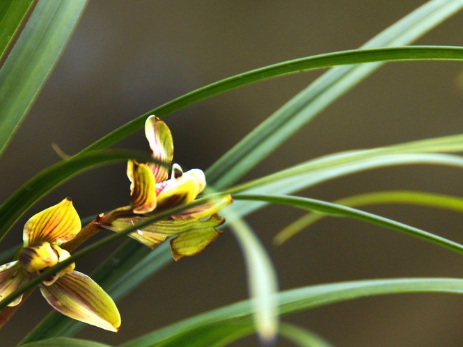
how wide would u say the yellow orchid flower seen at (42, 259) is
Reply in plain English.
About 1.5 in across.

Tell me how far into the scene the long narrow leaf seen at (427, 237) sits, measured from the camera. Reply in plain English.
Maybe 8.0 in.

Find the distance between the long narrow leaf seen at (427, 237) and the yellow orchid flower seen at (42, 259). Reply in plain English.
It comes to 4.6 in.

